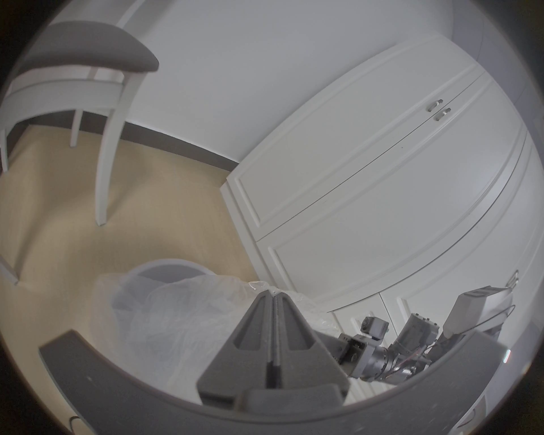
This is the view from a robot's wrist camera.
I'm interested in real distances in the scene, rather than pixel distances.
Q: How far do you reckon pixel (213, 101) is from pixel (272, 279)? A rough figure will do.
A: Around 86 centimeters.
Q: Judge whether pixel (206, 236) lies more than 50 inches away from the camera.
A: no
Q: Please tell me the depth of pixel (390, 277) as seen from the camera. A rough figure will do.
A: Roughly 39 centimeters.
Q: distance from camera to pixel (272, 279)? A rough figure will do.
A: Somewhere near 62 centimeters.
